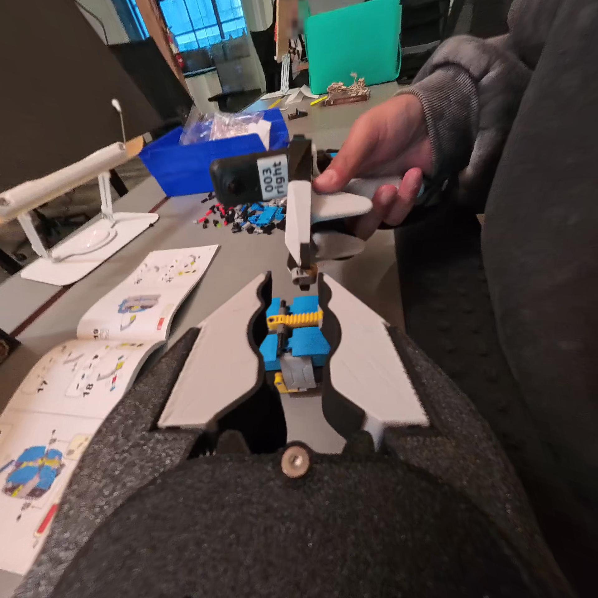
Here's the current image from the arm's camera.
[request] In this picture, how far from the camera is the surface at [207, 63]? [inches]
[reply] 191.9 inches.
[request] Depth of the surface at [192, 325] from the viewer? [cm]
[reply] 29.9 centimetres.
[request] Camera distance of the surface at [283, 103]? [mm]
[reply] 1220 millimetres.
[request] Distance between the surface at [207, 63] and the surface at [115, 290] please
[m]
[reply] 6.600 metres.
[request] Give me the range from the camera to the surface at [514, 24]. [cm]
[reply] 20.8 centimetres.
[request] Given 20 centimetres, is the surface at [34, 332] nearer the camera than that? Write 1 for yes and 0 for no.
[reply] 0
